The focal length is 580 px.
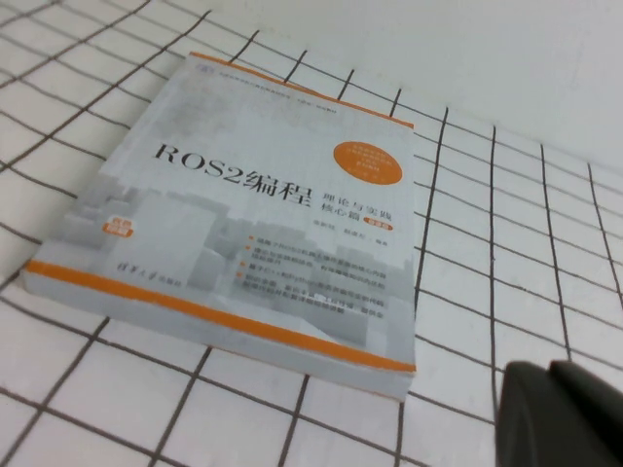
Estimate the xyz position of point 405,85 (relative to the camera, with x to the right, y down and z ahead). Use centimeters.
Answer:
(9.6, -15.9, 56.8)

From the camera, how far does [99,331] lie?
0.271 meters

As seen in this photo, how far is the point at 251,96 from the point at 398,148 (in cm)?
11.8

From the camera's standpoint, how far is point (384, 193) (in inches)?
15.48

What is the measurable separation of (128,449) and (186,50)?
0.360 metres

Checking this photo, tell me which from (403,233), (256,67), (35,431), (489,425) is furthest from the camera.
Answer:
(256,67)

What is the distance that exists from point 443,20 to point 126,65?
27.7 cm

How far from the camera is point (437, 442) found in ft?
0.920

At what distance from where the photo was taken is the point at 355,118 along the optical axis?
1.522ft

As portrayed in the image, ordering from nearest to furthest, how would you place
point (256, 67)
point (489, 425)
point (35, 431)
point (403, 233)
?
point (35, 431), point (489, 425), point (403, 233), point (256, 67)

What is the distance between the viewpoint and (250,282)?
0.976ft

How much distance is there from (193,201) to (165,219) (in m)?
0.023

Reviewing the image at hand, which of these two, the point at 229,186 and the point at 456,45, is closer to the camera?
the point at 229,186

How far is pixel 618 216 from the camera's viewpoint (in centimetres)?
51.1

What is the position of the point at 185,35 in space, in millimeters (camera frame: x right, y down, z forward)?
(-106, -187, 514)

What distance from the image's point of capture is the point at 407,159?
0.437 meters

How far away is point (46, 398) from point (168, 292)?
0.069m

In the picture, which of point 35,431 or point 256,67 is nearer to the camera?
point 35,431

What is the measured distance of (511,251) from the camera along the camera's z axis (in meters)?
0.423

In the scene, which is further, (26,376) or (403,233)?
(403,233)

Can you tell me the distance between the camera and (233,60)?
1.671ft

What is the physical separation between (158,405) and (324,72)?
15.05 inches

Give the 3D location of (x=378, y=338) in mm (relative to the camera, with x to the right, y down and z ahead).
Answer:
(36, 45, 294)
